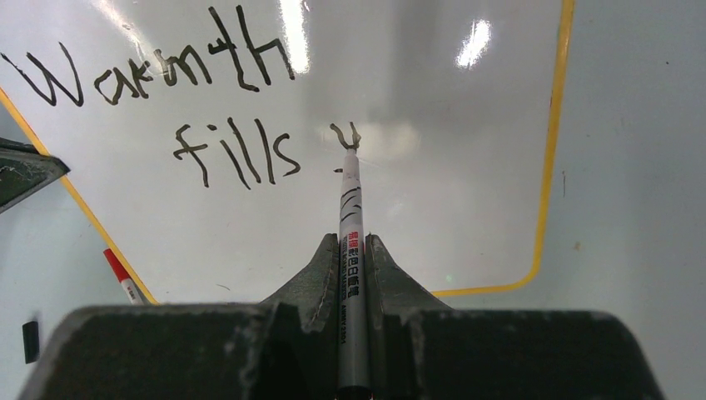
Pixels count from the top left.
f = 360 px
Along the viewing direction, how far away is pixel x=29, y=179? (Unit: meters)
Close to 0.259 m.
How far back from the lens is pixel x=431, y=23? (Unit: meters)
About 0.200 m.
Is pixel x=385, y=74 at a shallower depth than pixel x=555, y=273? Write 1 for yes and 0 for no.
1
